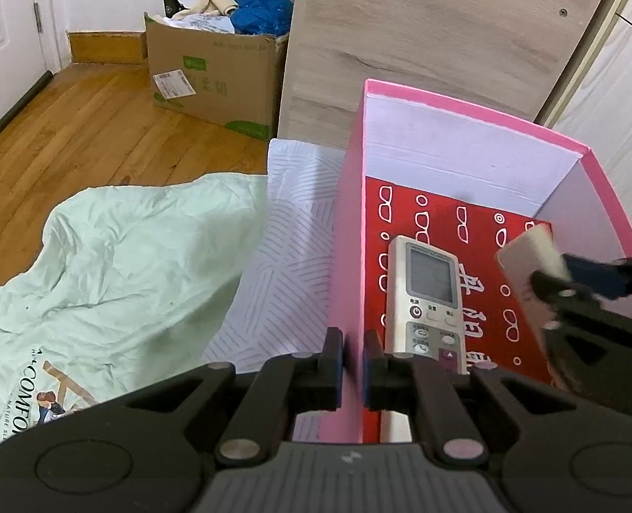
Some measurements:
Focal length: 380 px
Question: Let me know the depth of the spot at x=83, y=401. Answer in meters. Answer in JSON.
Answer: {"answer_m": 0.477}

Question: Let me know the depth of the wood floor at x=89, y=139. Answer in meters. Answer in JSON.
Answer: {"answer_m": 0.803}

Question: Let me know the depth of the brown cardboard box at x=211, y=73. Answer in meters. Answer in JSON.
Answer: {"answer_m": 0.730}

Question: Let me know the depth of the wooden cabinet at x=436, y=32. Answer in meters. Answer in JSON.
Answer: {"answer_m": 0.492}

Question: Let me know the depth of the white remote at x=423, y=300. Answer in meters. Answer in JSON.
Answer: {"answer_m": 0.229}

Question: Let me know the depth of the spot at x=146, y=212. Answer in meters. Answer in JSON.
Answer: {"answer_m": 0.667}

